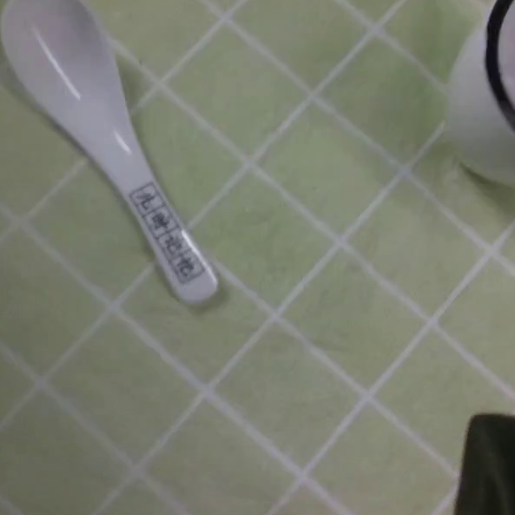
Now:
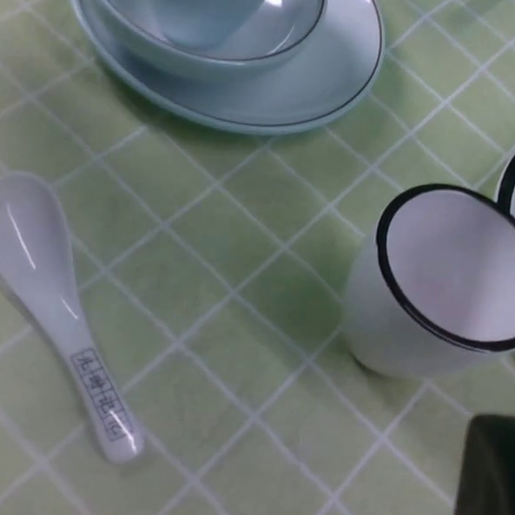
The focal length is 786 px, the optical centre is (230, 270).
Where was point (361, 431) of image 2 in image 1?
[466, 245]
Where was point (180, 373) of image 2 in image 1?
[254, 199]
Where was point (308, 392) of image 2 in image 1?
[403, 207]
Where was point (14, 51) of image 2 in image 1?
out of view
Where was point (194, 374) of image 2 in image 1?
[270, 199]
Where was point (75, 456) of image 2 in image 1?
[148, 300]
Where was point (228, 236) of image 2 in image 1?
[303, 22]
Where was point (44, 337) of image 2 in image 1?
[100, 171]
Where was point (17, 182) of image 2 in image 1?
out of view
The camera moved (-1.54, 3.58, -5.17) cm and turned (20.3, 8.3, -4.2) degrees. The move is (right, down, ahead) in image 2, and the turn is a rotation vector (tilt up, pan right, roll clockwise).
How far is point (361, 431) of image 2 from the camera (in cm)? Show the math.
Same point in image 1: (466, 245)
Lens distortion: small
With the camera's turn undone = (466, 245) rotated by (-20.3, -8.3, 4.2) degrees = (346, 543)
Parallax in y = 543 − 431 = 112 px
Pixels from centre = 543 − 270 = 273 px
Depth = (focal length × move down − pixels from centre × move ahead) / parallax = (786 × 3.58 − 273 × (-5.17)) / 112 = (2813.88 − (-1411.41)) / 112 = 4225.29 / 112 = 37.7 cm
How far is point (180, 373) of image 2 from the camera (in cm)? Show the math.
Same point in image 1: (254, 199)
Lens distortion: small
With the camera's turn undone = (254, 199) rotated by (-20.3, -8.3, 4.2) degrees = (132, 481)
Parallax in y = 481 − 373 = 108 px
Pixels from centre = 481 − 270 = 211 px
Depth = (focal length × move down − pixels from centre × move ahead) / parallax = (786 × 3.58 − 211 × (-5.17)) / 108 = (2813.88 − (-1090.87)) / 108 = 3904.75 / 108 = 36.2 cm
